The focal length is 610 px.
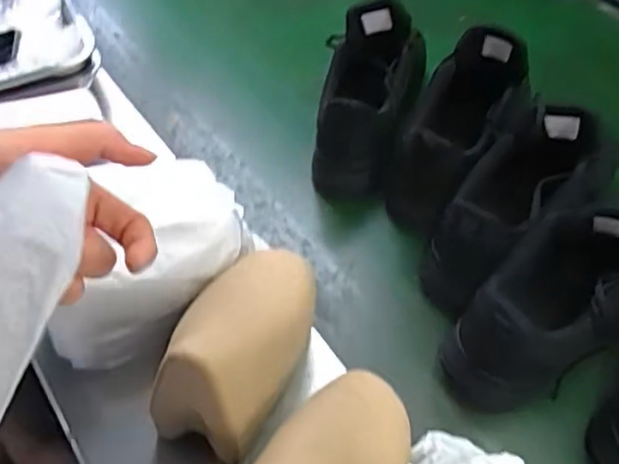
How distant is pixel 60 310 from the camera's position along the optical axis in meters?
0.496

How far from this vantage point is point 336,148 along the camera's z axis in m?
0.713

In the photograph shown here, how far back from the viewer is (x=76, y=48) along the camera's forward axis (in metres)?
0.752

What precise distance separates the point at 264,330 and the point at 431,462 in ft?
0.523

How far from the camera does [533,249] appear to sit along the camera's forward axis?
22.10 inches

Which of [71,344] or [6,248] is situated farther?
[71,344]

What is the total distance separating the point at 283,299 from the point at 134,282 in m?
0.128

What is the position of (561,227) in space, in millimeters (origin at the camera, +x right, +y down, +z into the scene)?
(223, -4, 551)

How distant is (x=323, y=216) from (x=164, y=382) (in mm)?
327

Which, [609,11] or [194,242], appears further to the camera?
[609,11]

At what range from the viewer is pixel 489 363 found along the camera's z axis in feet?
1.699

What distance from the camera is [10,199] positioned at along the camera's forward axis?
0.235 m

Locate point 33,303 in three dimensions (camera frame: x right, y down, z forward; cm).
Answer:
(-9.8, 2.5, 21.6)

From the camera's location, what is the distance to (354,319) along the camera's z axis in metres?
0.637

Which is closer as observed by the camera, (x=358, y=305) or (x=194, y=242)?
(x=194, y=242)

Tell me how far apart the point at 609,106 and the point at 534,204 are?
43.9 cm

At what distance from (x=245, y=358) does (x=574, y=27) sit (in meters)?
0.859

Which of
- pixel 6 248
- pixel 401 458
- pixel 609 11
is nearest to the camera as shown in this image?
pixel 6 248

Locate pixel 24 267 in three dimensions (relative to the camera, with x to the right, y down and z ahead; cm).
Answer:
(-10.4, 1.3, 22.1)

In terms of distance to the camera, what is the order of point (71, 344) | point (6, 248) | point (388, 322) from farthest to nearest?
point (388, 322)
point (71, 344)
point (6, 248)

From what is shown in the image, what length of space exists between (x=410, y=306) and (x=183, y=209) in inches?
10.12

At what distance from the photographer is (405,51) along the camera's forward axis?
71.1 centimetres

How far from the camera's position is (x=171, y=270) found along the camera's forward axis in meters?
0.527
